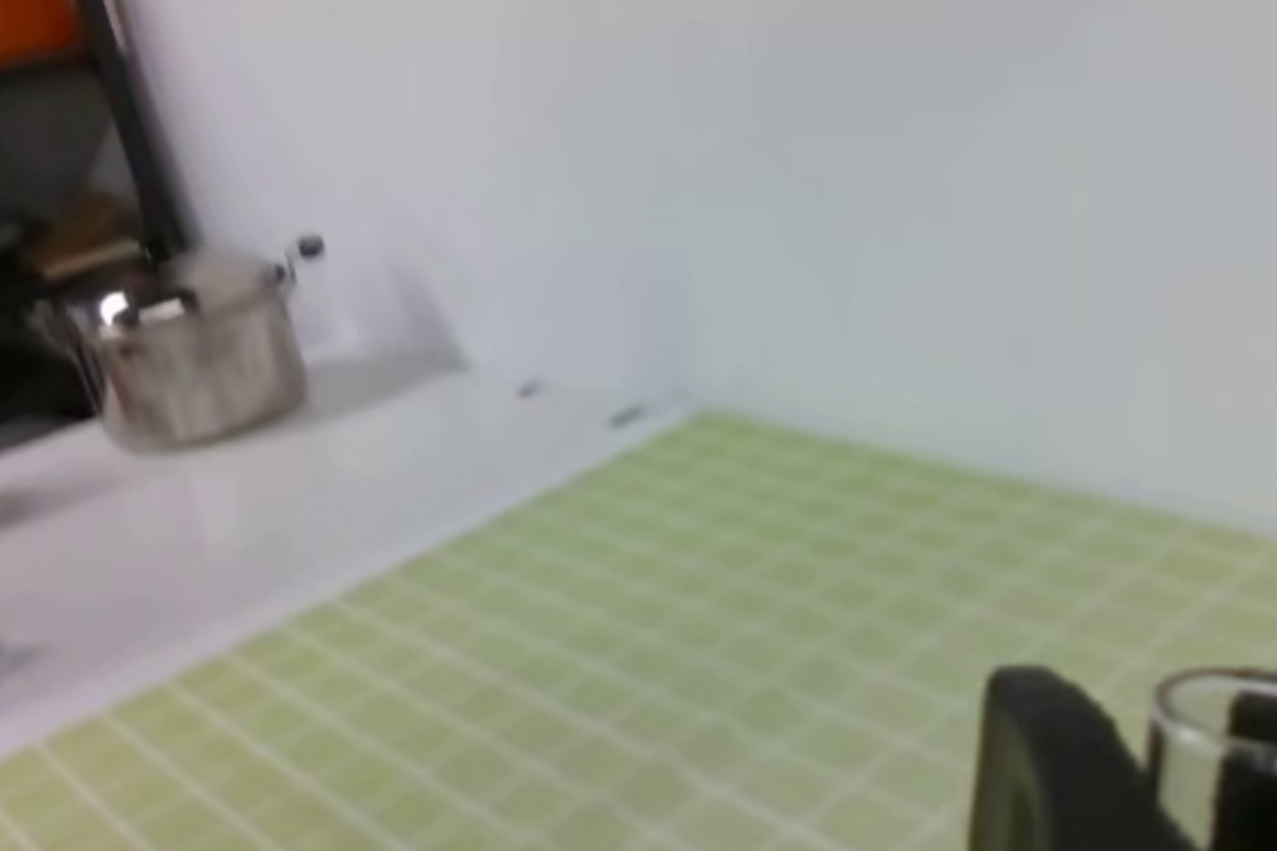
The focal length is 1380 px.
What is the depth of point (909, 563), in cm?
80.8
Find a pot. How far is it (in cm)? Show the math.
Pixel: (190, 360)
Edge pixels: (182, 258), (242, 428)
Apparent span = sqrt((242 - 182)^2 + (428 - 258)^2) = 180 px
Actual span: about 18.0 cm
Distance from the camera = focal length * actual span / apparent span = 1380 * 18.0 / 180 = 138.0 cm
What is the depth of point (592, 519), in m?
0.94
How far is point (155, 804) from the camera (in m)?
0.70
